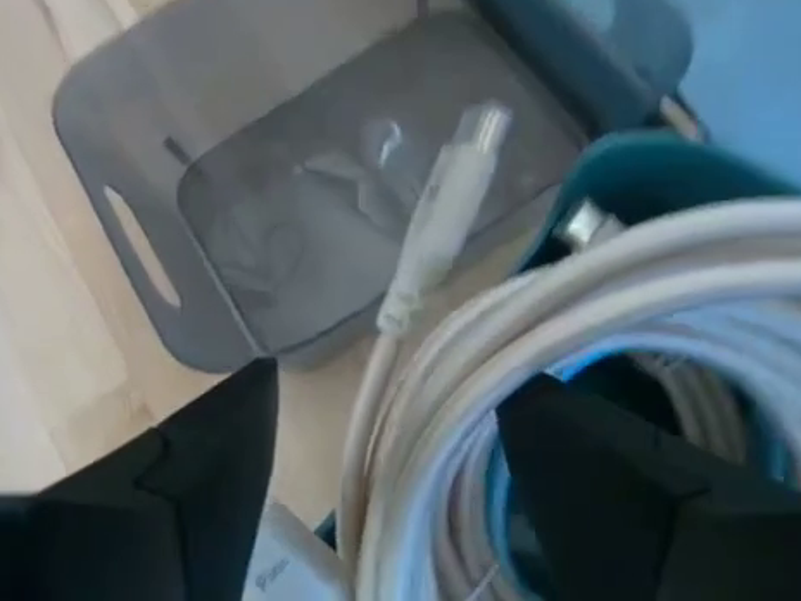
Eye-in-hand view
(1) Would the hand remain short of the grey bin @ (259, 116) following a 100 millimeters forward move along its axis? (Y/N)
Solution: Y
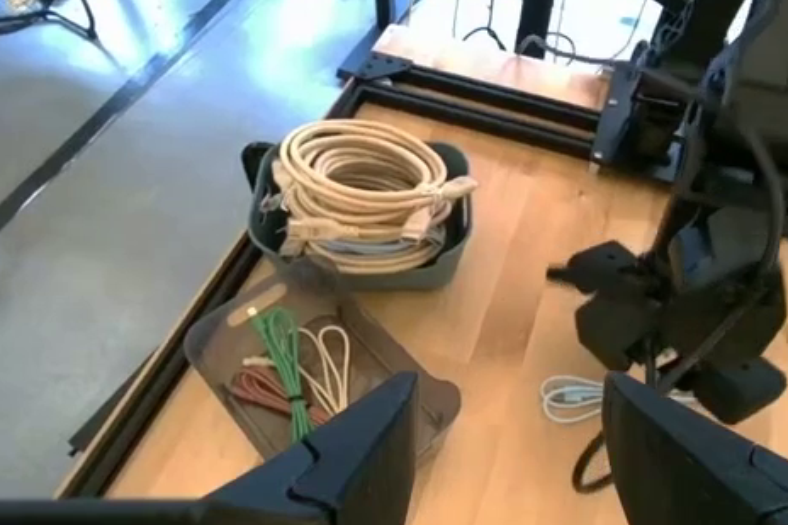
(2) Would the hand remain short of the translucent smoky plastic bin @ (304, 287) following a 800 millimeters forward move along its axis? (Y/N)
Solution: N
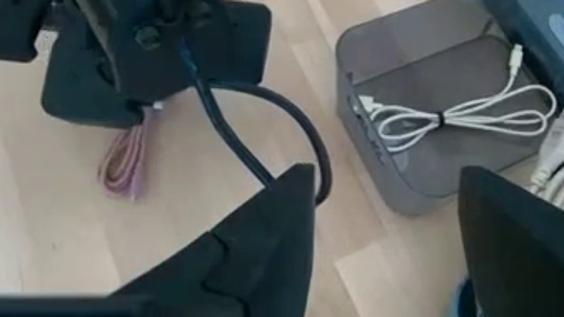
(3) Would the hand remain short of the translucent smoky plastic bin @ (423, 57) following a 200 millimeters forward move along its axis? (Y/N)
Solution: Y
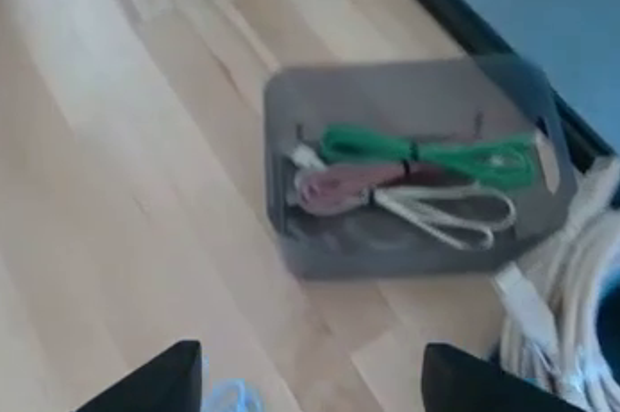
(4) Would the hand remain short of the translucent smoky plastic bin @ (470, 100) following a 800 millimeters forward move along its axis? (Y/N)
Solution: N
